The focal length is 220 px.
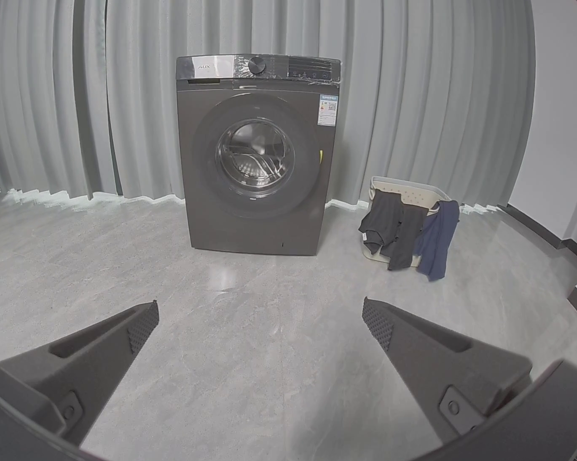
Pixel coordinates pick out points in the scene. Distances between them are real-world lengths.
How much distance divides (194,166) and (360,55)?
1212 millimetres

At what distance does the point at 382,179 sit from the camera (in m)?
1.112

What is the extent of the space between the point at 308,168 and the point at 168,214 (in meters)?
0.976

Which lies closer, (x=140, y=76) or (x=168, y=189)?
(x=140, y=76)

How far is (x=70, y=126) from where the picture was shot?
0.876 meters

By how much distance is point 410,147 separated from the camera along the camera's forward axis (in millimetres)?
1392

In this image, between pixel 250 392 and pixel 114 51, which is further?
pixel 114 51

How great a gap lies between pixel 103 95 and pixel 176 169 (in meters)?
0.727

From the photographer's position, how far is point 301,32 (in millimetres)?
929

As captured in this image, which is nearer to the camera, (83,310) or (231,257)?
(83,310)

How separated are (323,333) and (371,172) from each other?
117.6 centimetres

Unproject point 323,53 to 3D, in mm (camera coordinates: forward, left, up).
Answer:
(1054, -245, 1043)

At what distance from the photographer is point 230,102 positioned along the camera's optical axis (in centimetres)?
66.1

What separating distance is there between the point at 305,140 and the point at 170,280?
0.771 m

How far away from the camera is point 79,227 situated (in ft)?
3.257

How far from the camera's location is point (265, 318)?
0.762 metres

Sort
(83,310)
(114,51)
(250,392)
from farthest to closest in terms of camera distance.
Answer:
(114,51), (83,310), (250,392)

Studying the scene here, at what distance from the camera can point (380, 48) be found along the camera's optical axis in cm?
100.0

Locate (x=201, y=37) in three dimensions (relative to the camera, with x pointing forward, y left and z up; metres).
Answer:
(0.877, 0.465, 1.087)

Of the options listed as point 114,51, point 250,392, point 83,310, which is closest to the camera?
point 250,392

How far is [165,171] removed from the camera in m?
1.342

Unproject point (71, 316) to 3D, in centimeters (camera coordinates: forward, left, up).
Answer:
(56.0, 77.4, -36.4)

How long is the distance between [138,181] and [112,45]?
3.176 feet
